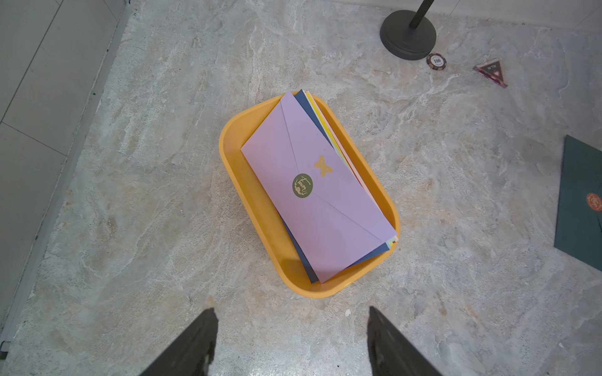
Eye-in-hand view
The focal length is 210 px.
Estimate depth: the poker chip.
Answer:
Around 41.9 centimetres
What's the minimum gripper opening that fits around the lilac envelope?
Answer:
Around 10.6 centimetres
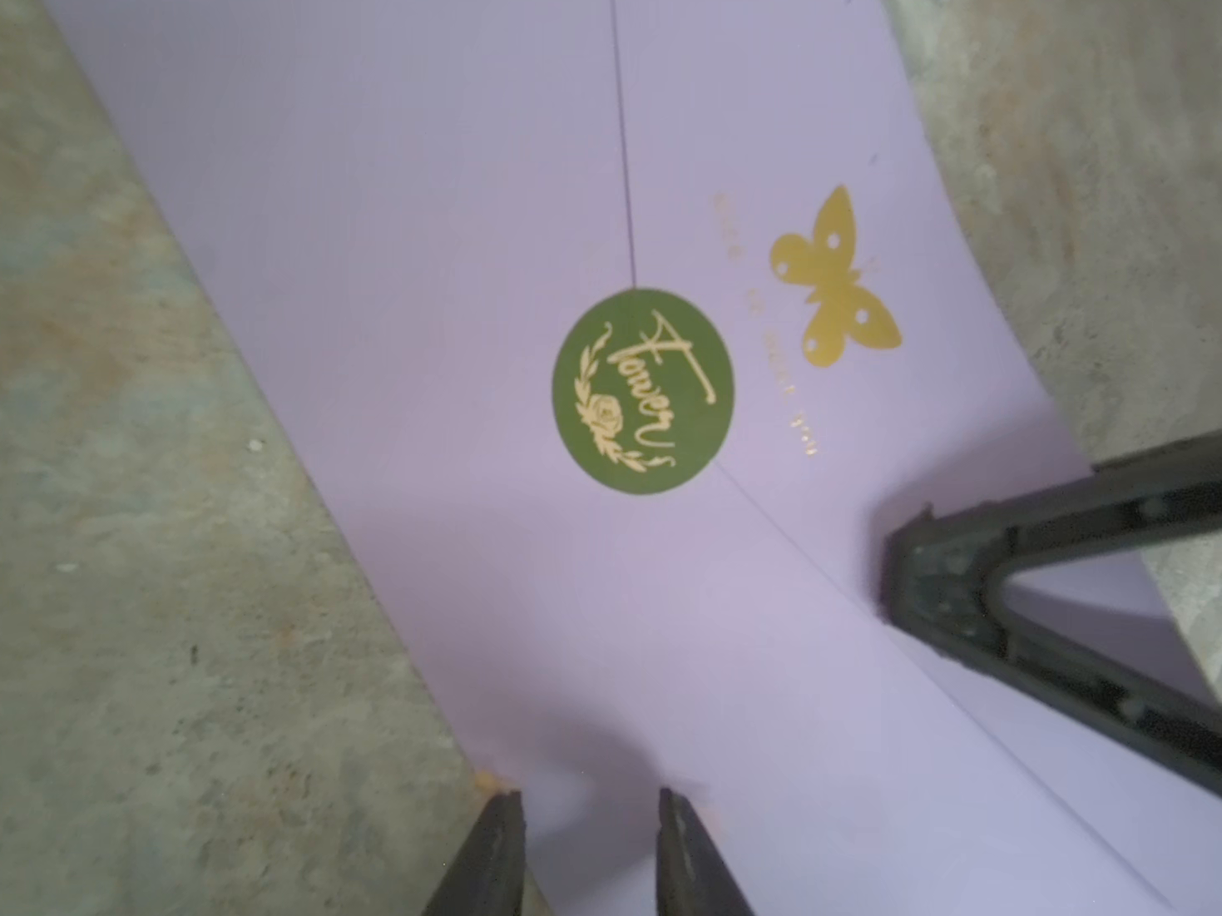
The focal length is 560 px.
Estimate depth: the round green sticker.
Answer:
Around 9.4 centimetres
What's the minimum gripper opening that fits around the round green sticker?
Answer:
Around 3.2 centimetres
